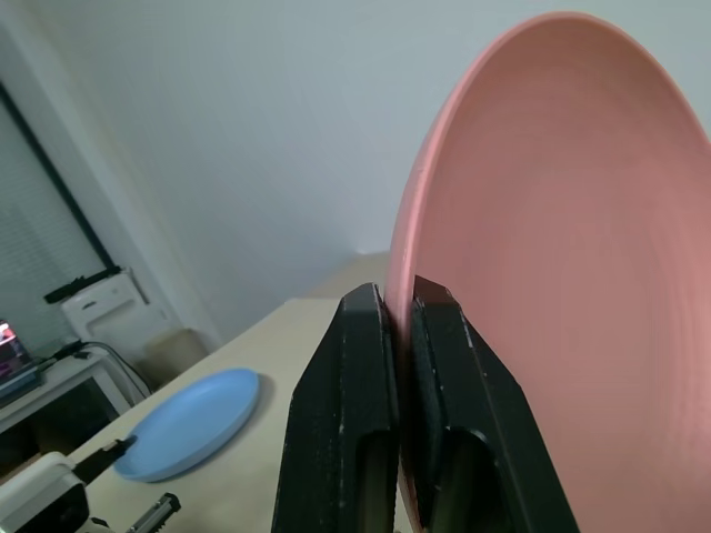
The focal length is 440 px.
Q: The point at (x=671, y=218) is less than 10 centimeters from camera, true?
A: no
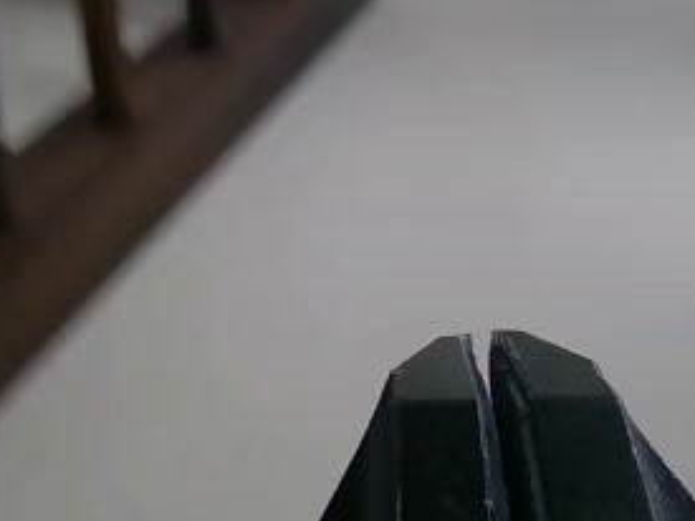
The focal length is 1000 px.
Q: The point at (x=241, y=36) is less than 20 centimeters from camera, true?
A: no
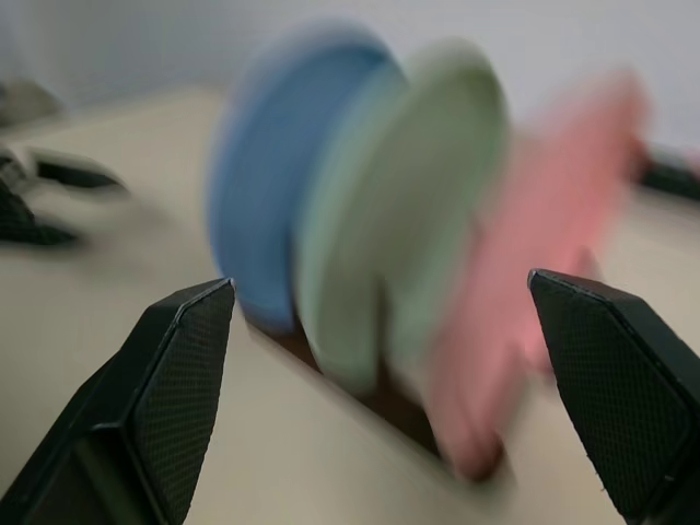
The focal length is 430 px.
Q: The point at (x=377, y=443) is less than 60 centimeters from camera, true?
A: yes
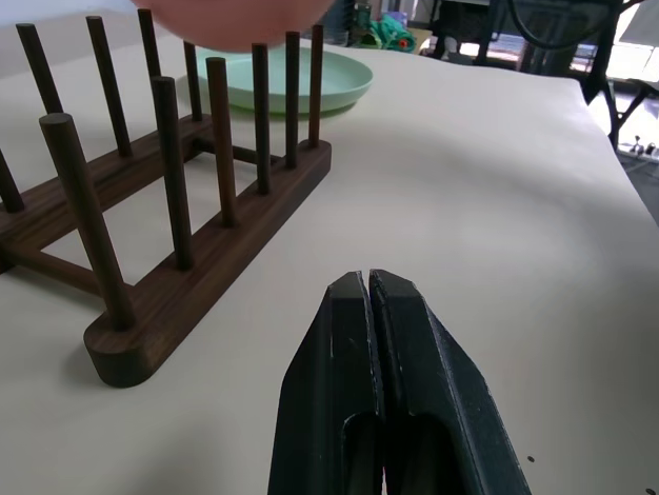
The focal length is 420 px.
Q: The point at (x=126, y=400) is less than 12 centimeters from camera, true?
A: no
